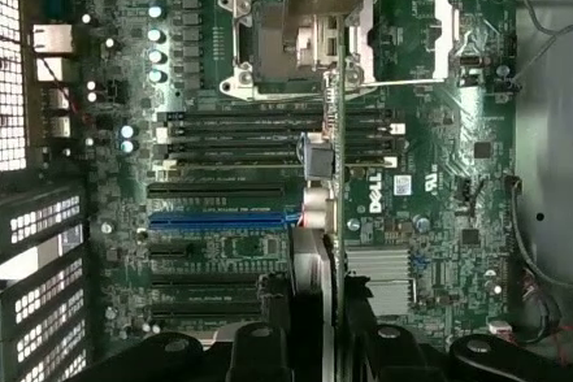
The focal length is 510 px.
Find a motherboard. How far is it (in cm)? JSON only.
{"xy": [208, 109], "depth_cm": 33.7}
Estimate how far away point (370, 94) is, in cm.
33.5
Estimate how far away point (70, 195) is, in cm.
31.6
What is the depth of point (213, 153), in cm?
33.7
